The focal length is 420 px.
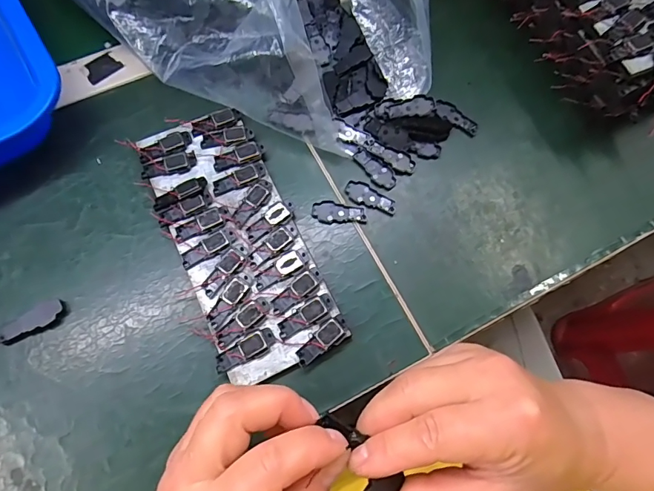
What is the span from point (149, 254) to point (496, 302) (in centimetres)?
23.9

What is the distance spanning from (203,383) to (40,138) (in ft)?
0.73

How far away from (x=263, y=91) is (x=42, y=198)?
18.1 cm

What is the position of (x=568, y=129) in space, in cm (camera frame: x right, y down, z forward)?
(19.4, -9.3, 33.8)

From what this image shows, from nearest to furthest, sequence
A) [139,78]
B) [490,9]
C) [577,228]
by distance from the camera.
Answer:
1. [577,228]
2. [139,78]
3. [490,9]

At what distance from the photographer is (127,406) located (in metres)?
0.26

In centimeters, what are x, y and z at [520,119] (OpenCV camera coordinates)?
(15.6, -10.1, 34.0)

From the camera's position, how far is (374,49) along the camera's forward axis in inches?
13.20

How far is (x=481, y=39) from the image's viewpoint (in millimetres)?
366

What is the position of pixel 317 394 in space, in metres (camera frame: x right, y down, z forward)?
(-0.006, 0.093, 0.263)

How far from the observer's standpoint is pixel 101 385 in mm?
257

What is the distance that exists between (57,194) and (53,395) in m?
0.14

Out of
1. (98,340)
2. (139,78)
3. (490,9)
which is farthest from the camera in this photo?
(490,9)

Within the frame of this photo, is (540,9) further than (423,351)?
Yes

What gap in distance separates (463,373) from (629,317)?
0.88 meters

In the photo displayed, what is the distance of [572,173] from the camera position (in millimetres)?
323

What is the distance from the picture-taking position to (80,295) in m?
0.28

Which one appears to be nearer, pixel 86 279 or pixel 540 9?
pixel 86 279

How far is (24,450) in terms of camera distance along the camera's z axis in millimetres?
245

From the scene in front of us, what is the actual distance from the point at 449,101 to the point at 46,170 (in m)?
0.32

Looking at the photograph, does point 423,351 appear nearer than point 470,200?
Yes

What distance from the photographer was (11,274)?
284mm

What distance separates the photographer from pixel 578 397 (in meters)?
0.22
